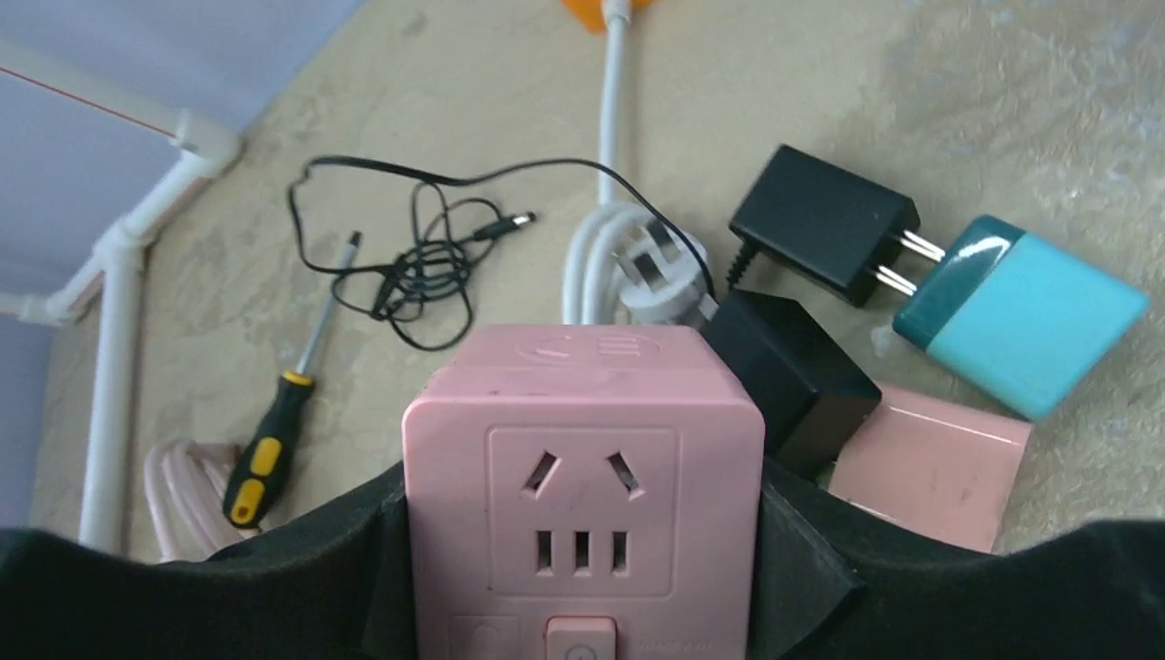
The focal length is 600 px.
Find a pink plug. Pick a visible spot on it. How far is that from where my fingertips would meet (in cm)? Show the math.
Where the fingertips would meet: at (586, 444), depth ≈ 14.8 cm
Pink plug: at (584, 426), depth ≈ 9.3 cm
Ahead = object depth − fingertip depth = 9.3 − 14.8 = -5.5 cm
Right of the fingertips ≈ 0.0 cm
Down from the fingertips ≈ -1.2 cm
Total distance = √(ahead² + right² + down²) = √((-5.5)² + 0.0² + (-1.2)²) = 5.6 cm
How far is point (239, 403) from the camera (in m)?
0.44
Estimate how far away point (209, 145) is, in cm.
49.4
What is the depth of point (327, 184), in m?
0.42
